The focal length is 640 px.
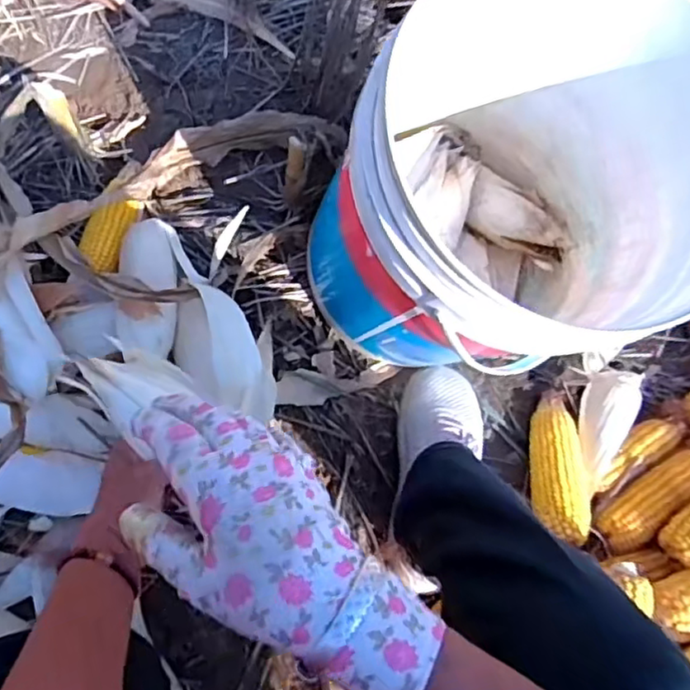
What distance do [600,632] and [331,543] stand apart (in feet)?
0.551

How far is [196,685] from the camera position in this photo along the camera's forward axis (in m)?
0.671

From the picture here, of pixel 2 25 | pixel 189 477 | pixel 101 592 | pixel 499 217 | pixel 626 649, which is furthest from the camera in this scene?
pixel 2 25

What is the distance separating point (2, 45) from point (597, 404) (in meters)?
0.913

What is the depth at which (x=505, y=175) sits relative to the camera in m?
0.794

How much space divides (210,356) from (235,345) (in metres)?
0.029

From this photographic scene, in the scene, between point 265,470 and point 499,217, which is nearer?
point 265,470

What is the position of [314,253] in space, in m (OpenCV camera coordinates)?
(-0.041, -0.112, 0.782)

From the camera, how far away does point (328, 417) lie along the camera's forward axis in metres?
0.783

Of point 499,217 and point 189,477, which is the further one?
point 499,217

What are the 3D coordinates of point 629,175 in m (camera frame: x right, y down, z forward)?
(0.279, -0.170, 0.672)

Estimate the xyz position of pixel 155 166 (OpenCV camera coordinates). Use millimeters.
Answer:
(-234, -219, 758)

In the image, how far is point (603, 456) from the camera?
77.7 cm

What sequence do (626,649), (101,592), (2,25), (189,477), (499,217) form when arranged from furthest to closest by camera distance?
(2,25), (499,217), (101,592), (626,649), (189,477)

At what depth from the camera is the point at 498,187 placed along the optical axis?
772 millimetres

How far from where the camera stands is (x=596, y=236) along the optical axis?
696mm

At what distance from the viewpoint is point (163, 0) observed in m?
0.898

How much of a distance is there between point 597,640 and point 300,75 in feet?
2.408

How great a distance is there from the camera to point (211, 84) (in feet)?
2.838

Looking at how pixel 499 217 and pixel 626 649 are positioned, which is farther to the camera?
pixel 499 217

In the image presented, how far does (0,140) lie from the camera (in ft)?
2.178

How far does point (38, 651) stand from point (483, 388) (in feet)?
1.969

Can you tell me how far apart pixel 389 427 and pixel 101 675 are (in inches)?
18.67
